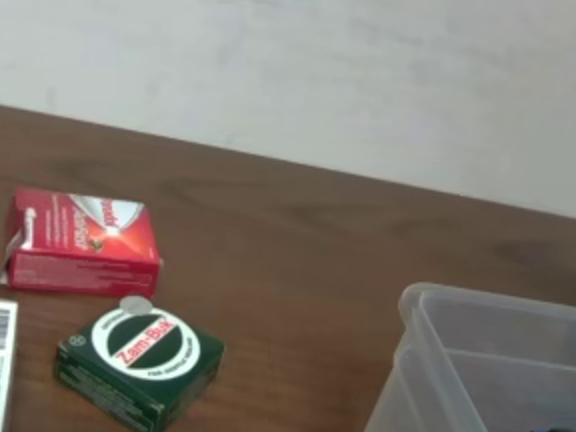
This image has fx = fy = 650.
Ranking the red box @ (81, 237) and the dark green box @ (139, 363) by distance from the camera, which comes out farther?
The red box.
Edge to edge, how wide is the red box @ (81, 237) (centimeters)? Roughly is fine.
9 centimeters.
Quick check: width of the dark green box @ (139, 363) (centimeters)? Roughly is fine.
6 centimeters.
